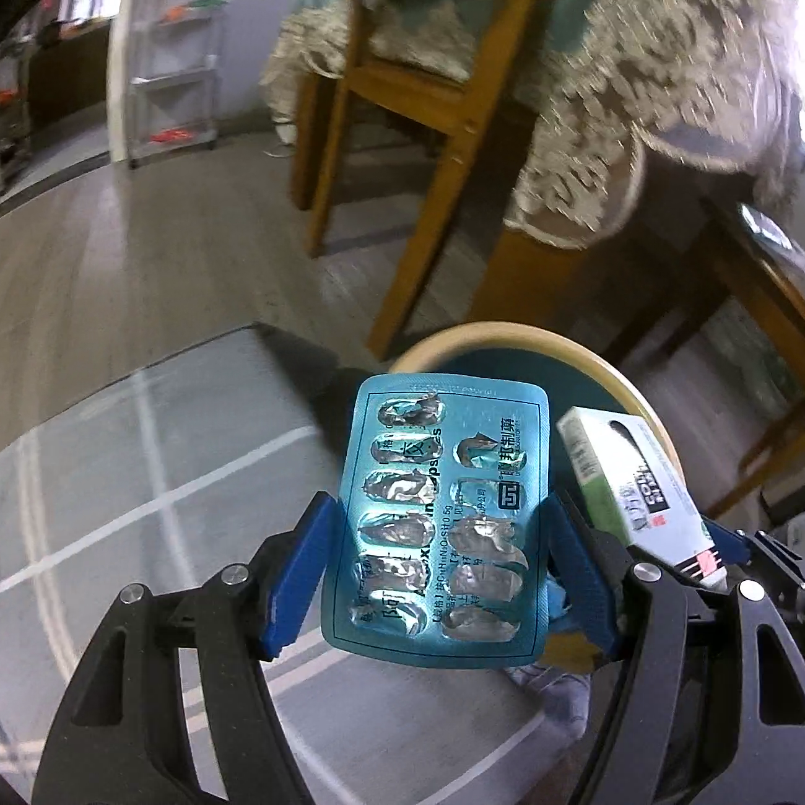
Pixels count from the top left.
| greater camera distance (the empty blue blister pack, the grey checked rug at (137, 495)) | grey checked rug |
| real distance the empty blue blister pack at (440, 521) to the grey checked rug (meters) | 0.21 |
